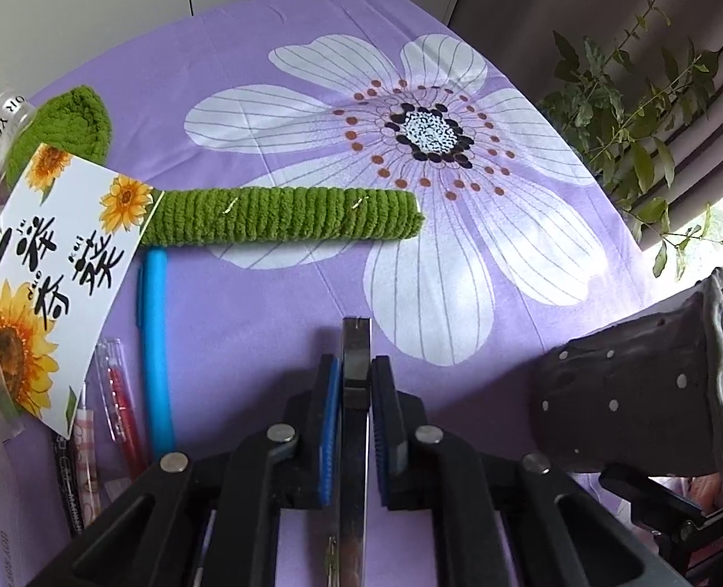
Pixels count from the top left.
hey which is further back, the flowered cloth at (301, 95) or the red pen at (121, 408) The flowered cloth.
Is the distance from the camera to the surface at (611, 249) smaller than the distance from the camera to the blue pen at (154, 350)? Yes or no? No.
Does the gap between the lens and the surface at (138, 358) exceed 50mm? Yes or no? Yes.
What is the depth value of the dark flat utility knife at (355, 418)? 12.1cm.
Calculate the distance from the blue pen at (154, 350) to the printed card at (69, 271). 4.9cm.
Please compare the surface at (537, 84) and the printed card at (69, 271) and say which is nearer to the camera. The printed card at (69, 271).
